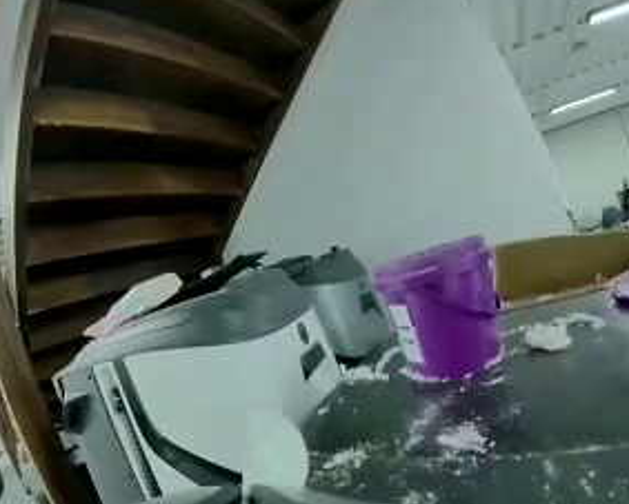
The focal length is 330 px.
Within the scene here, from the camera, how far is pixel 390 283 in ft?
1.472

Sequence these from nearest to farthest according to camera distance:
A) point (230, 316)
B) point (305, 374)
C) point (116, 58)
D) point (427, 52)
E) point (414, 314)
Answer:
point (414, 314)
point (230, 316)
point (305, 374)
point (116, 58)
point (427, 52)

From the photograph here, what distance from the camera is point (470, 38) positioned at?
147.1 centimetres

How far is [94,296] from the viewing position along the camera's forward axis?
141.1 cm

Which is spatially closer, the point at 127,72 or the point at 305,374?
the point at 305,374

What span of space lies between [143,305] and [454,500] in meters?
0.740

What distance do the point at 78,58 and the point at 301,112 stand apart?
111.5 centimetres

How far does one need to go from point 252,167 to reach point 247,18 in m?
0.788

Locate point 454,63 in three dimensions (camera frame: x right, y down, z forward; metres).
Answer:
(0.662, -0.880, 1.500)

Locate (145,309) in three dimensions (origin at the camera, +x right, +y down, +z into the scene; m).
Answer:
(-0.400, 0.129, 0.720)

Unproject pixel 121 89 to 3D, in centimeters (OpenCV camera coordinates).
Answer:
(-68.8, -64.2, 109.9)

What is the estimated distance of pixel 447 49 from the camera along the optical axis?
1.498 metres

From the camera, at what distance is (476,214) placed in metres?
1.560

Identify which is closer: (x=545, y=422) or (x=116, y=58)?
(x=545, y=422)

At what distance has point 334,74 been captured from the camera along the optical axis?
1.673 metres

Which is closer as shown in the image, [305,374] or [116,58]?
[305,374]

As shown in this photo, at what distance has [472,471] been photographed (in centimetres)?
22.4

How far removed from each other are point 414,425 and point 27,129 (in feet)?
3.924

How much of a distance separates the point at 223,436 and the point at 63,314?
1.387m

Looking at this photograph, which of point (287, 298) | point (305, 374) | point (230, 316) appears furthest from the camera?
point (287, 298)

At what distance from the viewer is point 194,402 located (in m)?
0.532

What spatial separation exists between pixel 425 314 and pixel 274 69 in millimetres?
1670

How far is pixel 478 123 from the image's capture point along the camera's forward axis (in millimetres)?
1509
